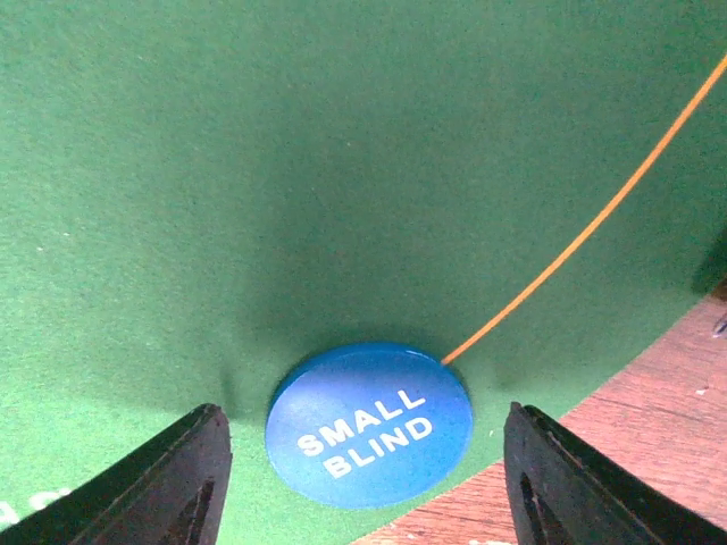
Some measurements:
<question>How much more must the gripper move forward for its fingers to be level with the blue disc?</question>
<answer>0.006m.</answer>
